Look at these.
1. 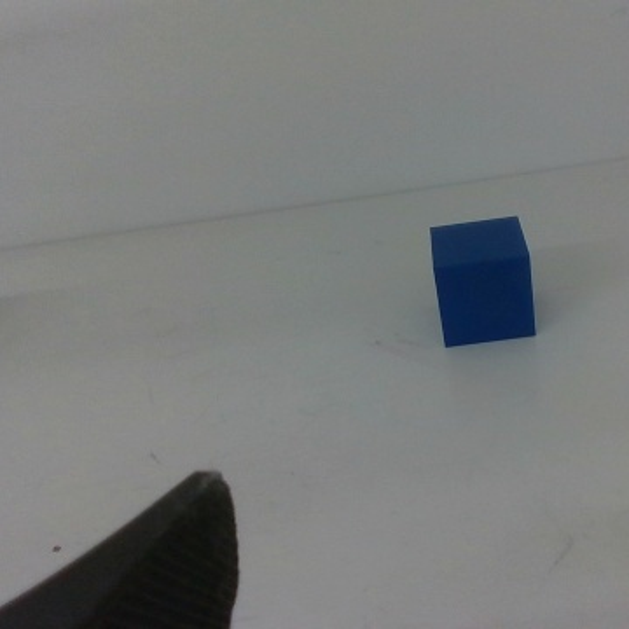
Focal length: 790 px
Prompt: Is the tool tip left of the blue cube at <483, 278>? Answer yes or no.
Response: Yes

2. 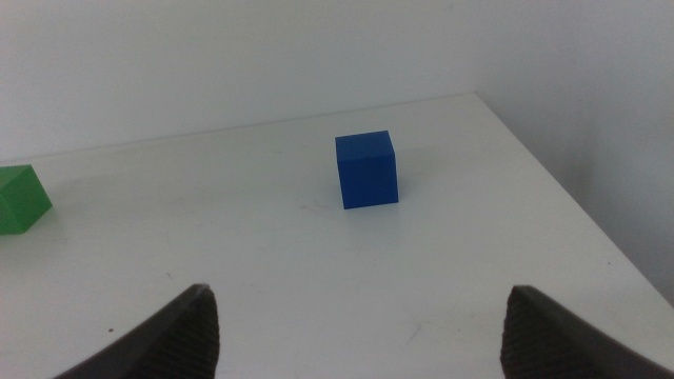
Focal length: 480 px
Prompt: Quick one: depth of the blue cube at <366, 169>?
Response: 41.3 cm

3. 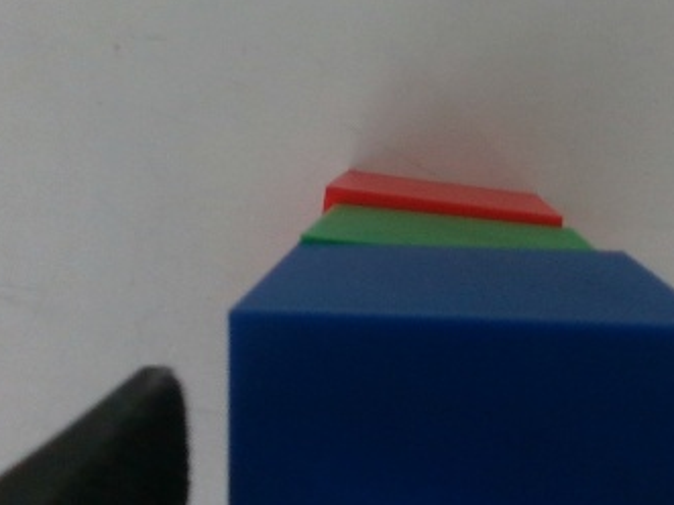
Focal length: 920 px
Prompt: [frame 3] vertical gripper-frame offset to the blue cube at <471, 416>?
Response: Up by 1.4 cm

